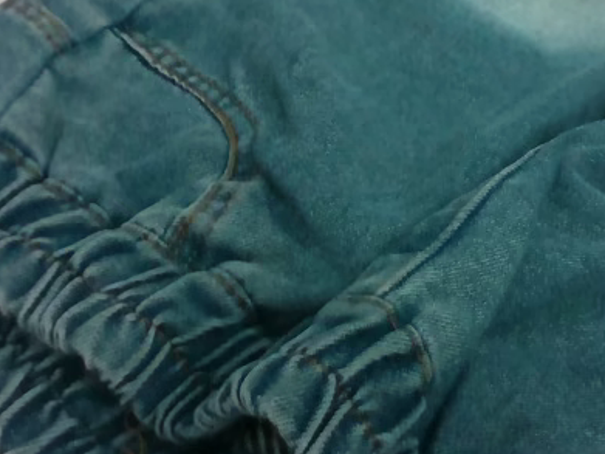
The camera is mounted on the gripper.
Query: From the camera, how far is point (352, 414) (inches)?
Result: 8.4
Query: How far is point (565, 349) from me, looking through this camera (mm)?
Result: 265
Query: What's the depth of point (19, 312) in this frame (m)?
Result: 0.228
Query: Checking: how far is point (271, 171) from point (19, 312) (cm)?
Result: 9.0
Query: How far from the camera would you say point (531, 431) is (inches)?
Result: 9.6
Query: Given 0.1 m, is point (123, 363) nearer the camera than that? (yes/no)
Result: No
